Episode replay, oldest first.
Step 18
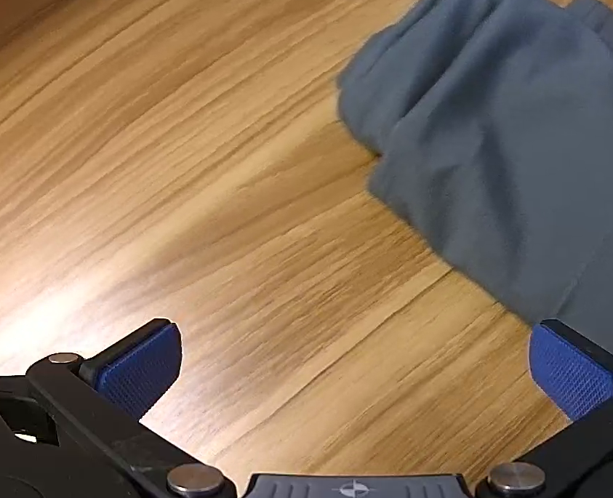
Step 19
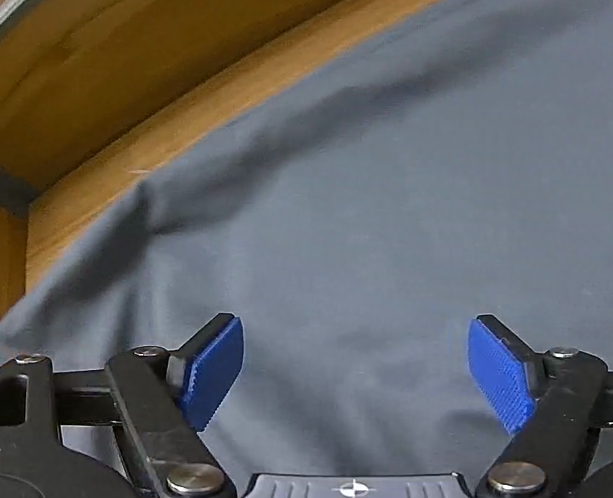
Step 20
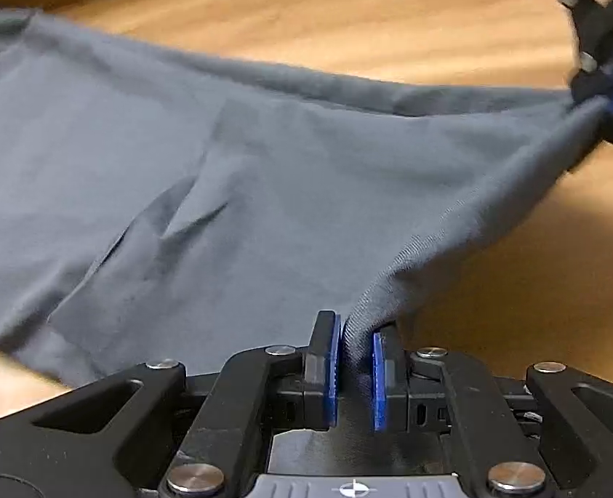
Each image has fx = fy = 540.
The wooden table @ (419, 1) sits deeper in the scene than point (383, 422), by 31cm.
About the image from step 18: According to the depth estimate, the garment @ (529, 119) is 27cm from the camera.
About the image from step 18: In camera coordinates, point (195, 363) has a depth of 25cm.
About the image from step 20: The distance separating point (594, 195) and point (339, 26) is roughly 24cm.
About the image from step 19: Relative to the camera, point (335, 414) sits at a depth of 22cm.
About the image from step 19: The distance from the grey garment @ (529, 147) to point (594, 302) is 7cm.
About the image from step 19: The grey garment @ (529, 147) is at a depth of 22cm.
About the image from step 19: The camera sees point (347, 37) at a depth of 32cm.
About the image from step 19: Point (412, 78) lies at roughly 26cm from the camera.
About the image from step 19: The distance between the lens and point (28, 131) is 37cm.
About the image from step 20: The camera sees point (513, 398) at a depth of 9cm.
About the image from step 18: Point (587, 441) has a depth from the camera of 7cm.
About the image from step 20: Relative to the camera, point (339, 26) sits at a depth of 41cm.
